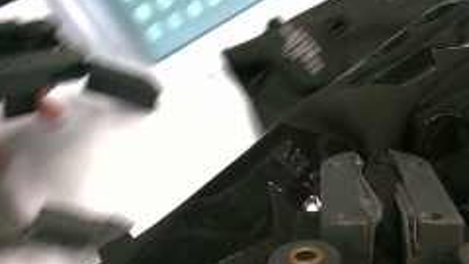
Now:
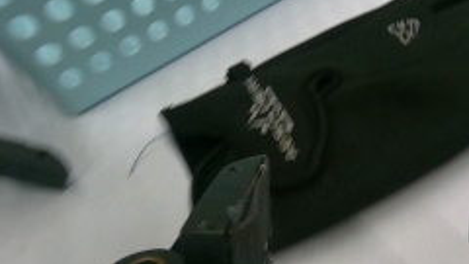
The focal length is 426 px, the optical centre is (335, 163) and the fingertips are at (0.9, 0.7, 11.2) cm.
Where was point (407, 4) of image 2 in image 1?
out of view
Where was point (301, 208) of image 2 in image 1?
[324, 102]
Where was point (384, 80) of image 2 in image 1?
[380, 19]
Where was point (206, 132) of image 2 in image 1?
[255, 61]
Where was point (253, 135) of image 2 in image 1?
[287, 61]
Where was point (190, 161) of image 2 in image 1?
[245, 83]
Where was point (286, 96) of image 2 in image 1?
[312, 33]
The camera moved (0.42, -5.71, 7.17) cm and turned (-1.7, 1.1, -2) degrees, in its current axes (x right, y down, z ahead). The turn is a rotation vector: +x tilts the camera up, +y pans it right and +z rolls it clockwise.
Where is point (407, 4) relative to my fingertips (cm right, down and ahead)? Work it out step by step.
Match in image 1: out of view, so can't triangulate
Depth by eye ≈ 21.3 cm
Right of the camera = (x - centre x) × depth / focal length = (407 - 335) × 21.3 / 426 = 3.6 cm
Down from the camera = (y - centre y) × depth / focal length = (4 - 163) × 21.3 / 426 = -8.0 cm
From the fingertips = (right, down, depth) - fingertips = (3.6, -8.0, 21.3) - (0.9, 0.7, 11.2) = (2.7, -8.7, 10.1) cm
Is that point where the fingertips would close? no
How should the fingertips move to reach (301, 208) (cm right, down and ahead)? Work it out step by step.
Match in image 1: (324, 102)
Lens distortion: small
Without the rotation = (324, 102) rotated by (1.7, -1.1, 2) degrees = (318, 89)
Parallax in y = 89 - 208 = -119 px
Pixels from centre = 89 - 163 = -74 px
Depth = (focal length × move down - pixels from centre × move ahead) / parallax = (426 × (-5.71) - (-74) × 7.17) / (-119) = (-2432.46 - (-530.58)) / (-119) = -1901.88 / (-119) = 16.0 cm
Right of the camera = (x - centre x) × depth / focal length = (301 - 335) × 16.0 / 426 = -1.3 cm
Down from the camera = (y - centre y) × depth / focal length = (208 - 163) × 16.0 / 426 = 1.7 cm
From the fingertips = (right, down, depth) - fingertips = (-1.3, 1.7, 16.0) - (0.9, 0.7, 11.2) = (-2.2, 1.0, 4.8) cm
Is that point where the fingertips would close? no
